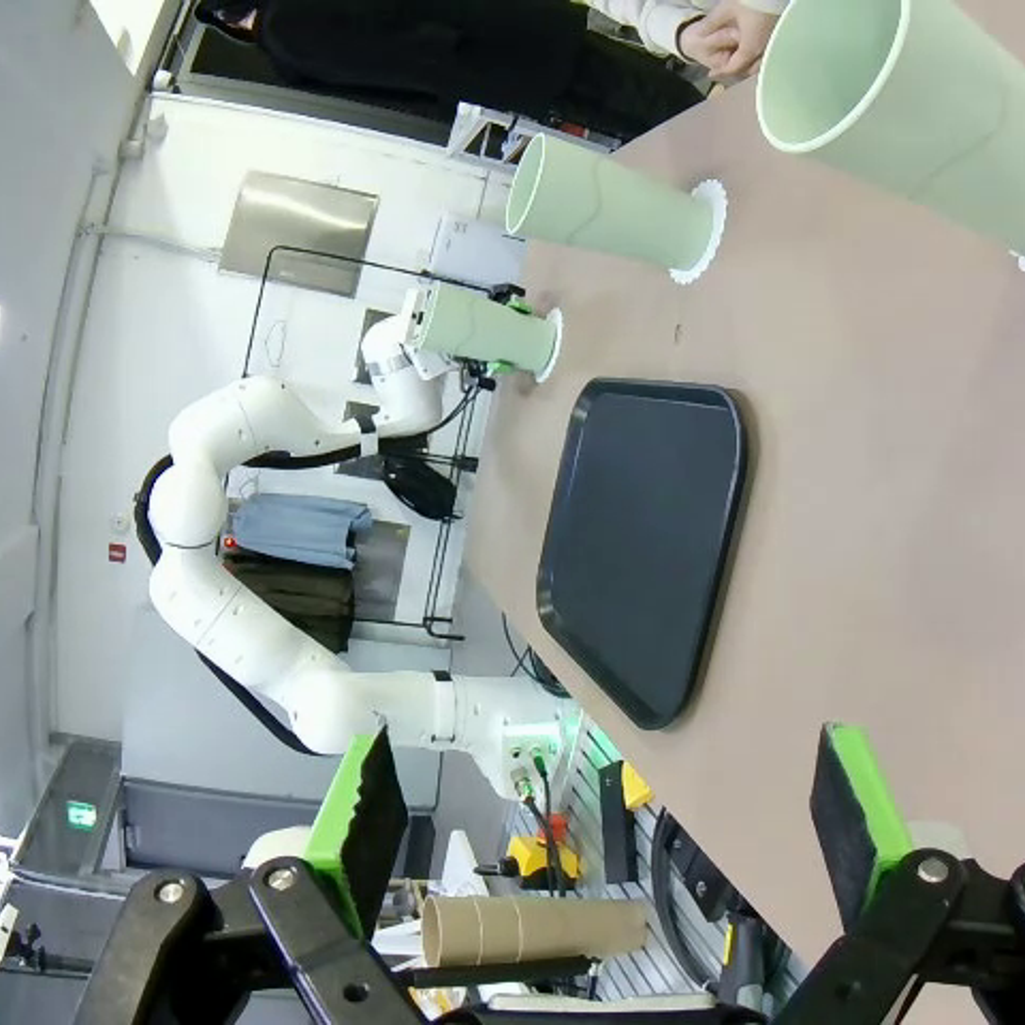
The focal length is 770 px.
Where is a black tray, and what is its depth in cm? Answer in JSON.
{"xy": [656, 458], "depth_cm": 64.2}
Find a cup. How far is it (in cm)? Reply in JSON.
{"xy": [893, 90], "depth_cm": 19.8}
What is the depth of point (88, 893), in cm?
293.8
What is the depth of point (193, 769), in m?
4.210
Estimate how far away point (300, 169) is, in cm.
379.7
